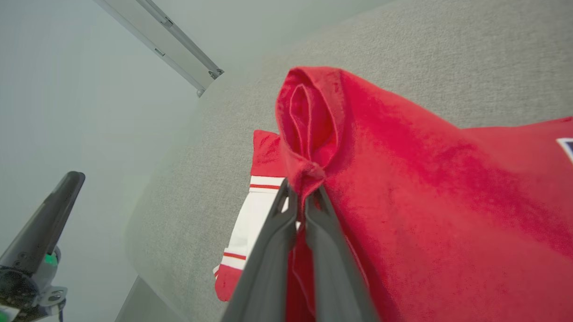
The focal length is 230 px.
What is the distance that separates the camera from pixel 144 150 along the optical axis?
83.8 cm

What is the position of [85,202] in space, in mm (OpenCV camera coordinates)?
(-607, 126, 690)

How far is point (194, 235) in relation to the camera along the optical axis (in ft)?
1.006

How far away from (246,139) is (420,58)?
0.228 meters

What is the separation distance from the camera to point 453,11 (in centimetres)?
23.5

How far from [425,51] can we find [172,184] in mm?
419

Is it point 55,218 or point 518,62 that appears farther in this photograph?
point 55,218

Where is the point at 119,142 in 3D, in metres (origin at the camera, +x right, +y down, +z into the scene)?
(-0.566, -0.064, 0.783)

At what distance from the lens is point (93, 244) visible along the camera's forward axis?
69.5cm

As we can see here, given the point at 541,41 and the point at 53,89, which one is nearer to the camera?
the point at 541,41

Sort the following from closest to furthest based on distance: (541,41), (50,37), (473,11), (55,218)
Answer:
(541,41) → (55,218) → (473,11) → (50,37)

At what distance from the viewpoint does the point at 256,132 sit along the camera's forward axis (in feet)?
0.972

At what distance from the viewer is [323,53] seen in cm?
33.7

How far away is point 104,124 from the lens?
75.0 centimetres

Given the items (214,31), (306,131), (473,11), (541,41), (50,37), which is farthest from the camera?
(214,31)

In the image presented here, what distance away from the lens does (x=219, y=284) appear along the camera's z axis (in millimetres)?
229

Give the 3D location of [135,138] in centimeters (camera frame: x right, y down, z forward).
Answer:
(-53.9, -8.2, 82.9)

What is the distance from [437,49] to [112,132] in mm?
911

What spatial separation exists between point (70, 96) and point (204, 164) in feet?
2.093

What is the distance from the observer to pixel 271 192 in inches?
9.28

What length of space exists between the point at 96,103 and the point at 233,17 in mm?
533

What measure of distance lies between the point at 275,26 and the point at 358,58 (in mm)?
593

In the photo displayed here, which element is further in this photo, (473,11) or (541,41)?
(473,11)
